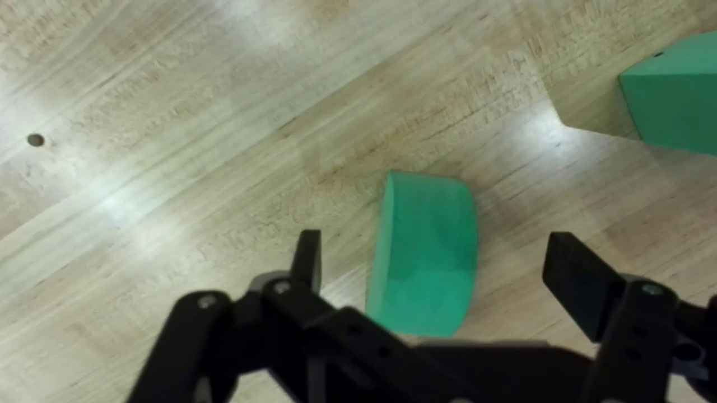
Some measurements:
Q: Tell me the distance between the point at (222, 285) and the point at (407, 307).
(A) 56 millimetres
(B) 27 millimetres
(C) 237 millimetres
(D) 115 millimetres
A: (D) 115 millimetres
Q: depth check: the point at (595, 270) vs the point at (407, 307), which is farther
(A) the point at (407, 307)
(B) the point at (595, 270)
A: (A) the point at (407, 307)
Q: I want to know how far the point at (361, 88) is from the camera.
(A) 207 millimetres
(B) 125 millimetres
A: (A) 207 millimetres
Q: How much distance separates the camera from the point at (203, 177)?
(A) 426 millimetres
(B) 216 millimetres
(C) 303 millimetres
(D) 598 millimetres
A: (B) 216 millimetres
Q: How far away does the point at (424, 276) sit from the point where this was shot?
(A) 84 millimetres
(B) 163 millimetres
(C) 44 millimetres
A: (B) 163 millimetres
